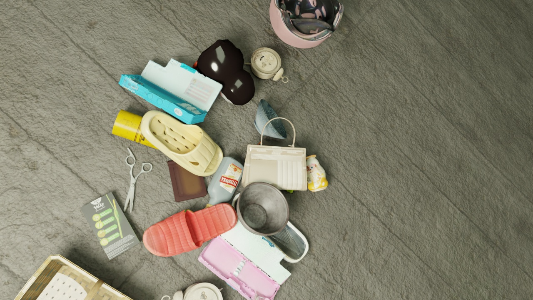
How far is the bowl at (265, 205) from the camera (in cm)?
100.5
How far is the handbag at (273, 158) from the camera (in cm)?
106.1
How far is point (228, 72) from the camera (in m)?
1.024
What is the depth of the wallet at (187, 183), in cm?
105.1
